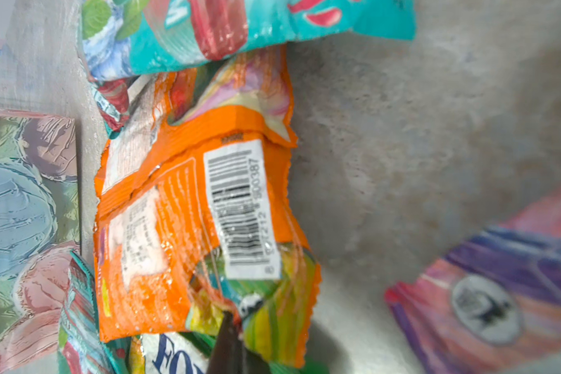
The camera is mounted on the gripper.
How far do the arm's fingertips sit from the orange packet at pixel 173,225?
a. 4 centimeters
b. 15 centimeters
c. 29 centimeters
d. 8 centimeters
a.
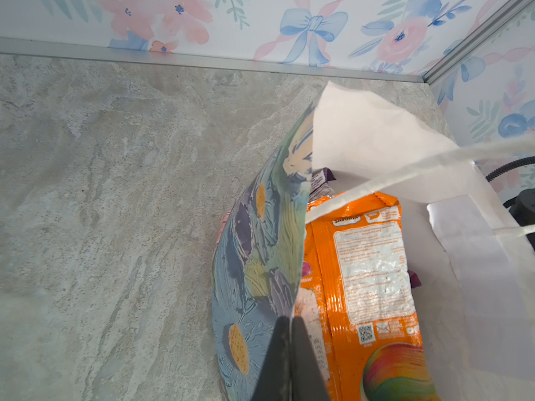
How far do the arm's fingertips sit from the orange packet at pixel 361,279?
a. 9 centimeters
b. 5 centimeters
a.
